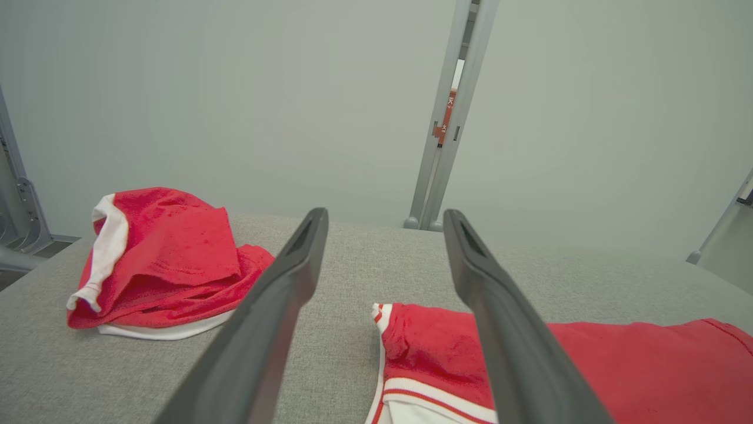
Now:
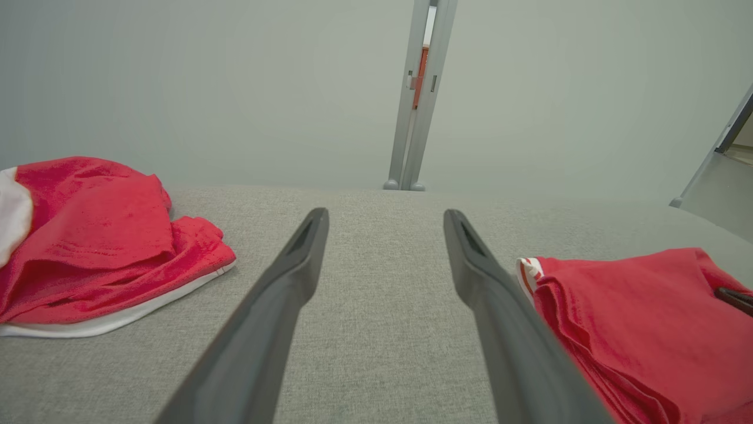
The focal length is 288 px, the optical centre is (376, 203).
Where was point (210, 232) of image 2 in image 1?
[268, 259]
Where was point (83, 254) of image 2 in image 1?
[172, 271]
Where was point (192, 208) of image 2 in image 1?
[246, 236]
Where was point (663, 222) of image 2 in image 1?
[672, 277]
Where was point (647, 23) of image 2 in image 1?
[661, 86]
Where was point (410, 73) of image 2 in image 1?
[436, 123]
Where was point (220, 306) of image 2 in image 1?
hidden
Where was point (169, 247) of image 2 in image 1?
[237, 270]
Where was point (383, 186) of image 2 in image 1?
[404, 223]
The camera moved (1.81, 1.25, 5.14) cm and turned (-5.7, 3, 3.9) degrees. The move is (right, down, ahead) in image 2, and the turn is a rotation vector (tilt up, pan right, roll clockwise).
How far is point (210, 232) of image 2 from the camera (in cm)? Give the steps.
Same point in image 1: (268, 259)
Lens distortion: small
With the camera's turn undone = (268, 259) rotated by (5.7, -3, -3.9) degrees = (255, 238)
Parallax in x = 255 - 210 = 45 px
Pixels from centre = 255 - 376 = -121 px
Depth = (focal length * move right - pixels from centre * move ahead) / parallax = (288 * 1.81 - (-121) * 5.14) / 45 = (521.28 - (-621.94)) / 45 = 1143.22 / 45 = 25.4 cm
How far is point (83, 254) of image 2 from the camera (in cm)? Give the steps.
Same point in image 1: (172, 271)
Lens distortion: too large to triangulate
Depth ~ 19.5 cm
